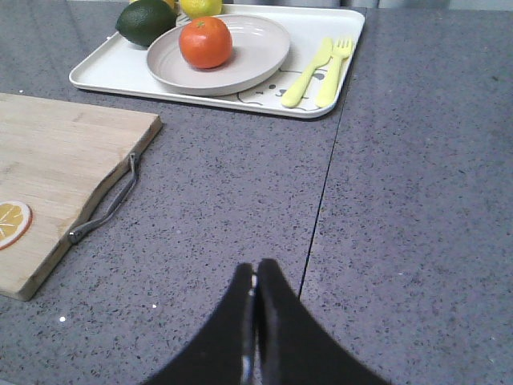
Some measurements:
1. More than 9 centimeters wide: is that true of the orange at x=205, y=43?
No
